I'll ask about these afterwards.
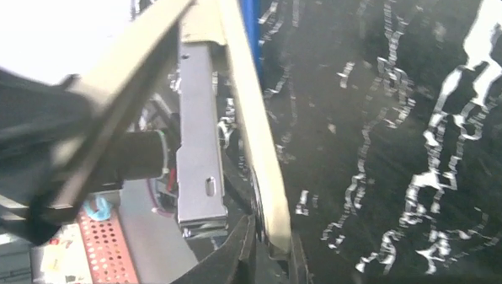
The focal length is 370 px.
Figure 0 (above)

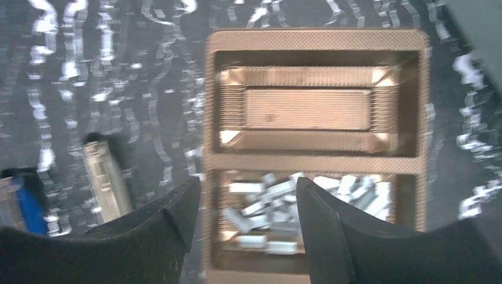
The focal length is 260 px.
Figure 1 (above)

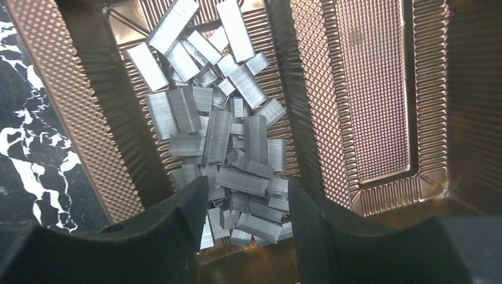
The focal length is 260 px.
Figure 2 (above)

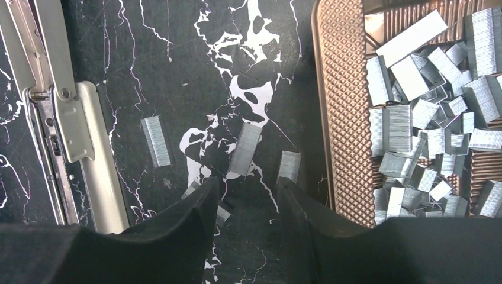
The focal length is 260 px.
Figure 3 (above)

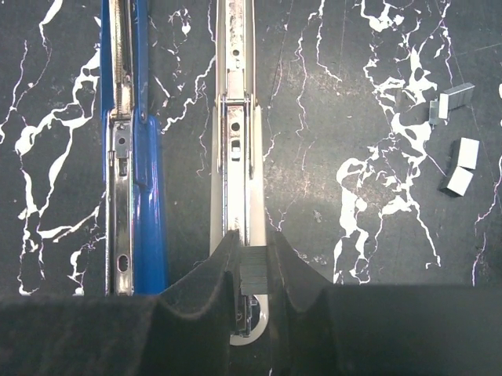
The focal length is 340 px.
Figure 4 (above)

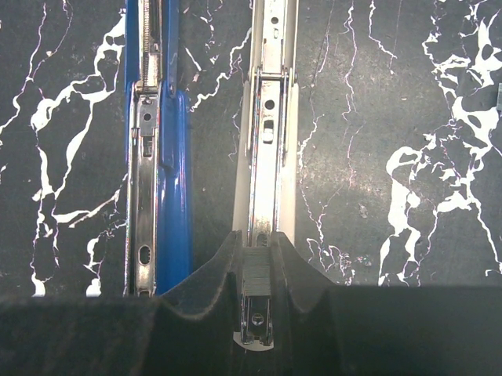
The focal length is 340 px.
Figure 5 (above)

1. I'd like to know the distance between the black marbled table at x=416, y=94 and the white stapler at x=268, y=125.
Approximately 3.7 inches.
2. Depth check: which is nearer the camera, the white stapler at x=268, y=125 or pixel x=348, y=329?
Pixel x=348, y=329.
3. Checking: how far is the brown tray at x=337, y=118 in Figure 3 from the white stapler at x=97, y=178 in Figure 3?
Approximately 6.3 inches.
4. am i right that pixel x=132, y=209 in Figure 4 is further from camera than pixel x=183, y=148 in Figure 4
No.
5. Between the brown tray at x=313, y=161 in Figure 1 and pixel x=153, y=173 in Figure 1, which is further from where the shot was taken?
Pixel x=153, y=173 in Figure 1.
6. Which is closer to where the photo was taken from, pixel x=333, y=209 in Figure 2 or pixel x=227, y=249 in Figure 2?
Pixel x=333, y=209 in Figure 2.
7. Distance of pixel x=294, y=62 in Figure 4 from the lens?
Approximately 9.2 inches.
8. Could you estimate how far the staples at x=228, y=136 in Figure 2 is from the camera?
Approximately 6.4 inches.
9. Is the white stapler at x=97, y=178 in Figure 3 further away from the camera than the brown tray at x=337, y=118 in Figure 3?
Yes.
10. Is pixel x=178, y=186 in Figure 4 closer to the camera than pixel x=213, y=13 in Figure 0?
No.
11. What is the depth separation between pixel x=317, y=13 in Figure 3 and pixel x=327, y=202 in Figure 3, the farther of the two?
Approximately 2.7 inches.
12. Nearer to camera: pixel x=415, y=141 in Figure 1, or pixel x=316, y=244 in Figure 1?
Pixel x=316, y=244 in Figure 1.
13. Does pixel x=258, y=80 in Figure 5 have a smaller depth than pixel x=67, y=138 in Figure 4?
Yes.
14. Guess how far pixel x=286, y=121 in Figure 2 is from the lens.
Approximately 6.7 inches.
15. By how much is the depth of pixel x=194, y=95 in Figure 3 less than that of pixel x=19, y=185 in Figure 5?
1.7 inches.
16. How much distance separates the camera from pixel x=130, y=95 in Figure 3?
Approximately 6.6 inches.
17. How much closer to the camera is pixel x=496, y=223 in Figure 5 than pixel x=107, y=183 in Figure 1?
3.6 inches.
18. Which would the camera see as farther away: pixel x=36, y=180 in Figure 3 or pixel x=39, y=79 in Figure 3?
Pixel x=36, y=180 in Figure 3.
